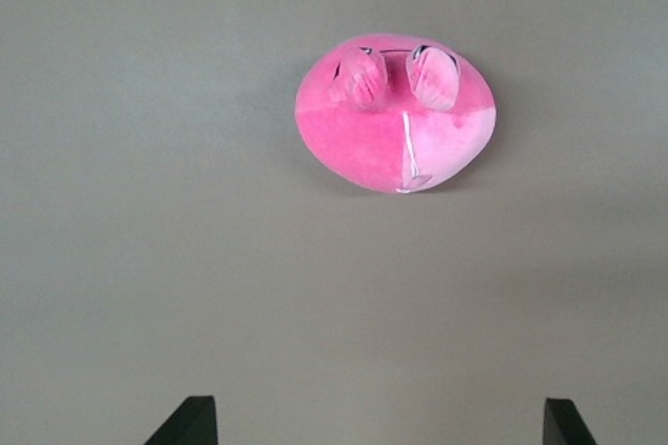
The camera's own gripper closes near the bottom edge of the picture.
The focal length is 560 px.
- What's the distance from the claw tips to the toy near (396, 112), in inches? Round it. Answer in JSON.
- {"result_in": 14}
